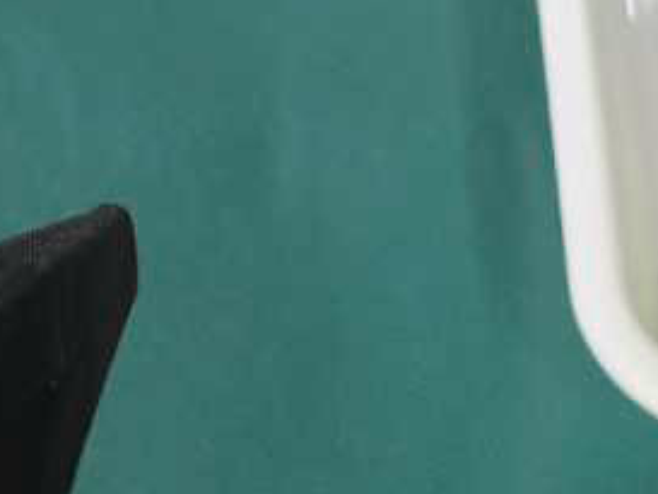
How far from the spot at pixel x=237, y=386 is the spot at pixel x=203, y=295 in centimetres? Roughly is fine. Format: JSON Answer: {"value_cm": 2}
What's the distance from my viewpoint to the spot at pixel x=237, y=386 in centimetres? Roughly is fine. Format: JSON Answer: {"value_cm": 32}
Work out how far the spot at pixel x=208, y=343 is from the spot at pixel x=596, y=8. Answer in centimetres. Roughly is fine. Format: JSON Answer: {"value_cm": 11}
